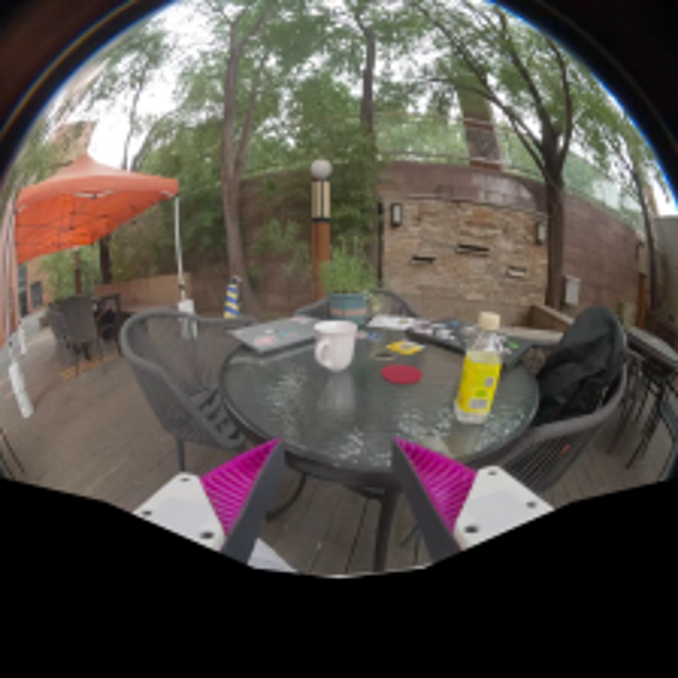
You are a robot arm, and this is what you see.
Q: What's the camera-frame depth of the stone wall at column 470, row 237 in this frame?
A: From where the picture was taken, the stone wall at column 470, row 237 is about 314 cm away.
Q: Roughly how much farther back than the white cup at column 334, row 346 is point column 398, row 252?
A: The camera's distance to point column 398, row 252 is greater than its distance to the white cup at column 334, row 346 by 278 cm.
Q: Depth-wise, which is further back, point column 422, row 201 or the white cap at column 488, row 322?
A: Comparing how far point column 422, row 201 and the white cap at column 488, row 322 are from the camera, the farther is point column 422, row 201.
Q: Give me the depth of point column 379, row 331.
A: Point column 379, row 331 has a depth from the camera of 87 cm.
